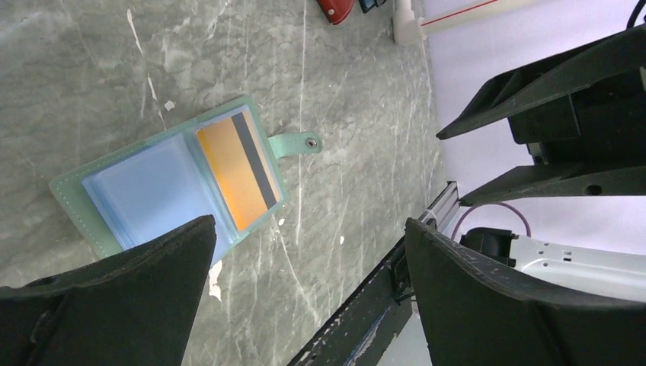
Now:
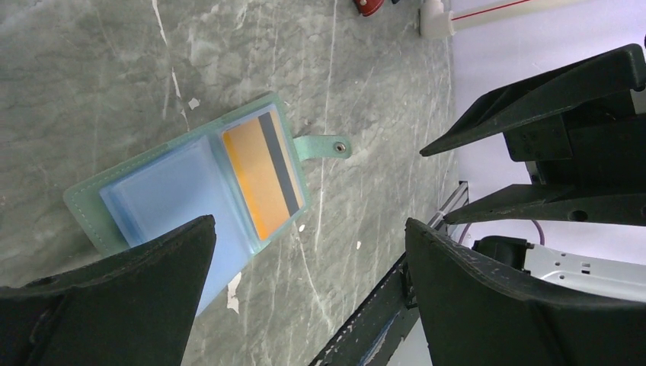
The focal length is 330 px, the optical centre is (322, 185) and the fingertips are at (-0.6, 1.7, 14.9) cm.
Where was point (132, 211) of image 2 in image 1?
[114, 200]
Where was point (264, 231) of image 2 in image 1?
[242, 222]
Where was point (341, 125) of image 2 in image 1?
[317, 125]
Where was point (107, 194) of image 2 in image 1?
[89, 183]
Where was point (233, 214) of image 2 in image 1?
[211, 206]
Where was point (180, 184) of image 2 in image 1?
[158, 176]
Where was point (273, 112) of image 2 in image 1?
[246, 112]
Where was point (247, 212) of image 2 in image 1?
[225, 205]
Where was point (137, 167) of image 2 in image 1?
[117, 160]
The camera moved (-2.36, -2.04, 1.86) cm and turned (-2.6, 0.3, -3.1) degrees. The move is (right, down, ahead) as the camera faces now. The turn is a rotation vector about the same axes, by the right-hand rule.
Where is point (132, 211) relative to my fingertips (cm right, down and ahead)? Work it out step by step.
Same point in image 1: (114, 200)
Lens distortion: small
Corrected for the turn = (114, 200) rotated by (2.6, -0.3, 3.1) degrees = (112, 174)
Shift in y = 174 - 211 = -37 px
Pixels from centre = 174 - 185 = -11 px
Depth = (focal length * move down - pixels from centre * move ahead) / shift = (330 * (-2.04) - (-11) * 1.86) / (-37) = (-673.2 - (-20.46)) / (-37) = -652.74 / (-37) = 17.6 cm
Right of the camera = (x - centre x) * depth / focal length = (132 - 322) * 17.6 / 330 = -10.1 cm
Down from the camera = (y - centre y) * depth / focal length = (211 - 185) * 17.6 / 330 = 1.4 cm
From the fingertips = (right, down, depth) - fingertips = (-10.1, 1.4, 17.6) - (-0.6, 1.7, 14.9) = (-9.5, -0.3, 2.7) cm
Between the fingers? no
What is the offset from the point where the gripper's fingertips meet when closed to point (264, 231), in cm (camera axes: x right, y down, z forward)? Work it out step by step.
Same point in image 1: (242, 222)
Lens distortion: small
Corrected for the turn = (242, 222) rotated by (2.6, -0.3, 3.1) degrees = (239, 203)
Shift in y = 203 - 231 = -28 px
Pixels from centre = 203 - 185 = 18 px
Depth = (focal length * move down - pixels from centre * move ahead) / shift = (330 * (-2.04) - 18 * 1.86) / (-28) = (-673.2 - 33.48) / (-28) = -706.68 / (-28) = 25.2 cm
Right of the camera = (x - centre x) * depth / focal length = (264 - 322) * 25.2 / 330 = -4.4 cm
Down from the camera = (y - centre y) * depth / focal length = (231 - 185) * 25.2 / 330 = 3.5 cm
From the fingertips = (right, down, depth) - fingertips = (-4.4, 3.5, 25.2) - (-0.6, 1.7, 14.9) = (-3.8, 1.8, 10.3) cm
Between the fingers? no
